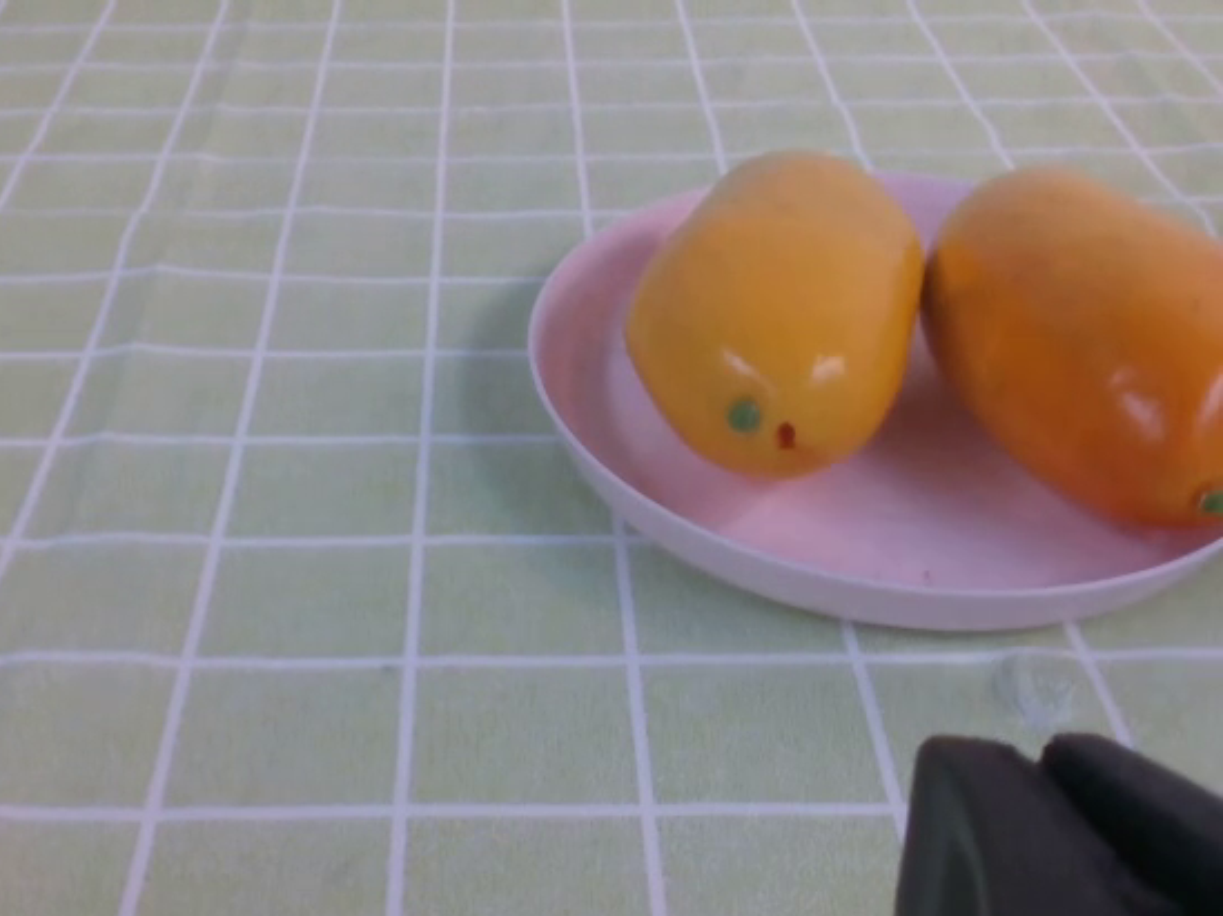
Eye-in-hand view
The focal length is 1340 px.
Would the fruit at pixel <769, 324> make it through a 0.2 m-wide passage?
Yes.
